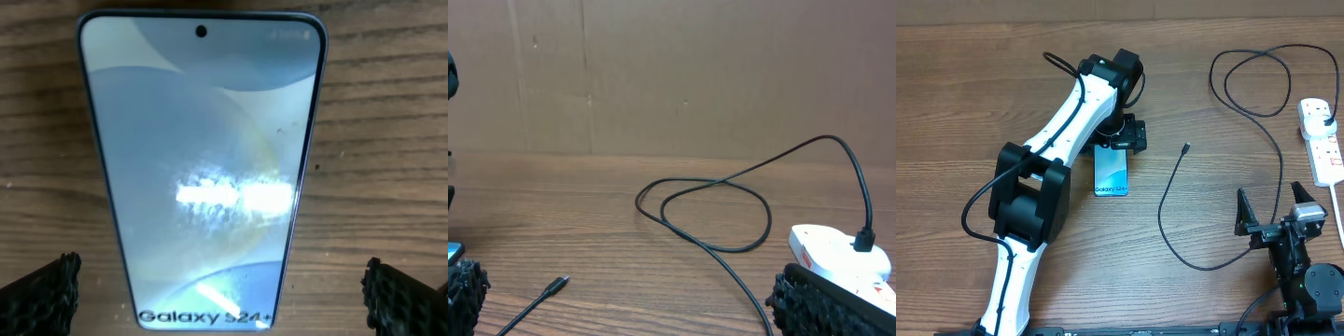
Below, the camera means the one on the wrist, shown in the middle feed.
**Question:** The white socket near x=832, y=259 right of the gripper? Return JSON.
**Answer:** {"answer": true}

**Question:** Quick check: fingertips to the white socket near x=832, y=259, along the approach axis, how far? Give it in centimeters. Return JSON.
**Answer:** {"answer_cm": 16}

